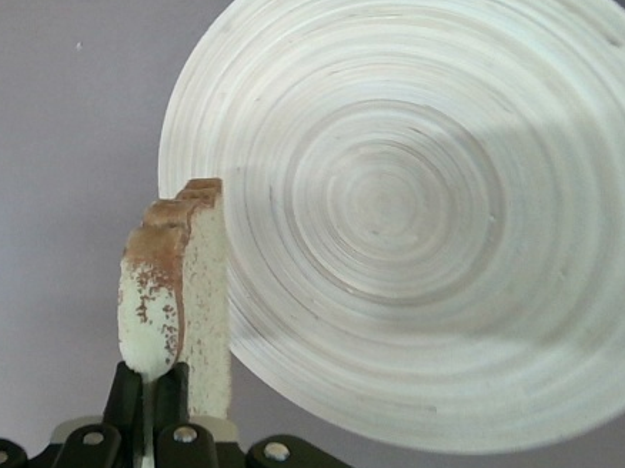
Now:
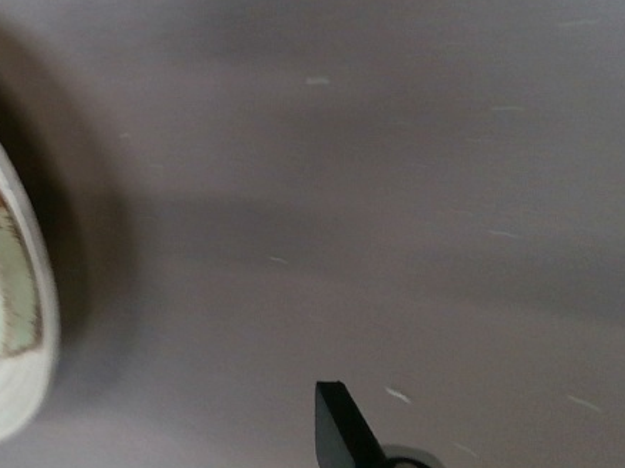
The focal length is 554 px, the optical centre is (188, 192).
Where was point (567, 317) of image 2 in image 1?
out of view
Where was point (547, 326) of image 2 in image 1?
out of view
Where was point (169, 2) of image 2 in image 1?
out of view
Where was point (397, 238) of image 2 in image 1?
out of view
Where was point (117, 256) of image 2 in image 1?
out of view
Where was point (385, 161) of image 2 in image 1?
out of view
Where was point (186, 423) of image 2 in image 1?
out of view
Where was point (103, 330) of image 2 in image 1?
out of view
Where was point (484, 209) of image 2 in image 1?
out of view
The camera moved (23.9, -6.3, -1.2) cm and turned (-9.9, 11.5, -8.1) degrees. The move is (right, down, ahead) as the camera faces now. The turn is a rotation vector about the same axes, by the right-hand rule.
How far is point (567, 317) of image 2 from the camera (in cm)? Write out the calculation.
Match in image 1: out of view, so can't triangulate
Estimated depth ≈ 21.6 cm
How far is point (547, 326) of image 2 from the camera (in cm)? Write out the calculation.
Match in image 1: out of view, so can't triangulate
Estimated depth ≈ 22.0 cm
